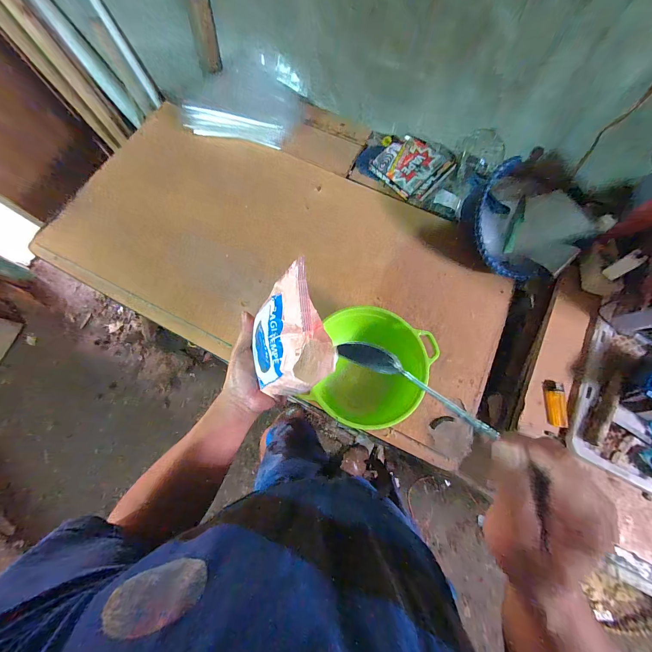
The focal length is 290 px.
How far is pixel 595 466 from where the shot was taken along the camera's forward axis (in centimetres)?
51.5

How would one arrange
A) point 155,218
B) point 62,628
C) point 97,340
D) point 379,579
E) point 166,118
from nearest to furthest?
point 62,628 → point 379,579 → point 155,218 → point 166,118 → point 97,340

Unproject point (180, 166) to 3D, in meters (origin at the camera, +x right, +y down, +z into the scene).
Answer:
(-0.370, -0.406, 0.733)

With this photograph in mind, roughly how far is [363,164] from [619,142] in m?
0.516

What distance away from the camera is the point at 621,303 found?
584 mm

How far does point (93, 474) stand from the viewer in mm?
1348

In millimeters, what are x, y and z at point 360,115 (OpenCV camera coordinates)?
(96, -582, 796)

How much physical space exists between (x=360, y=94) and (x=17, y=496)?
2.110m

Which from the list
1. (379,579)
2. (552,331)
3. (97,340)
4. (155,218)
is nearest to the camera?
(379,579)

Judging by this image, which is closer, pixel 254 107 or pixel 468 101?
pixel 468 101

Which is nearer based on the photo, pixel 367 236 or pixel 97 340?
pixel 367 236

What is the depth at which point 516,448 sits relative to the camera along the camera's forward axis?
19.3 centimetres

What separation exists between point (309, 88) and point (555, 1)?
548mm

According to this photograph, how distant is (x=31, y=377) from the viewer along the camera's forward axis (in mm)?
1496

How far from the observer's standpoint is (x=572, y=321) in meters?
0.595

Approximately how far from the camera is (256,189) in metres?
0.724

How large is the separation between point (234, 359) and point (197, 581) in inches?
9.02

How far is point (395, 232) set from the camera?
68.0 centimetres

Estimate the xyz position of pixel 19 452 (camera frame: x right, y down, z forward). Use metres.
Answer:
(-1.407, 0.580, 1.325)

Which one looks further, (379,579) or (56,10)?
(56,10)

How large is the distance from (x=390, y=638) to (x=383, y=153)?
866 mm

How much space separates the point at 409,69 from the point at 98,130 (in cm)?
143.1

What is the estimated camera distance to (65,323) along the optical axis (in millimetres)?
1599
